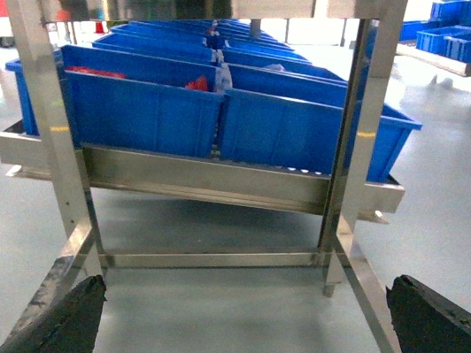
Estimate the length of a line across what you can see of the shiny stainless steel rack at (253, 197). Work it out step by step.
Actual span ≈ 83.3 cm
Opposite edges: (57, 197), (401, 197)
Apparent span = 401 - 57 = 344 px
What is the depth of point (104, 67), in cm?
109.3
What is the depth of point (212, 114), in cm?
82.9
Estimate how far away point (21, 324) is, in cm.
55.7
